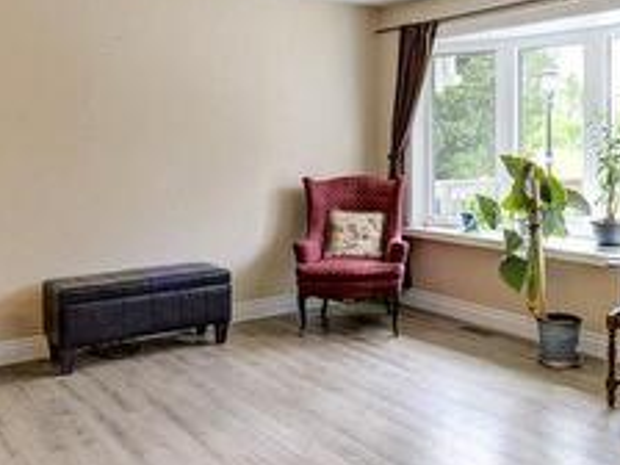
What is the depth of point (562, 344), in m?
4.27
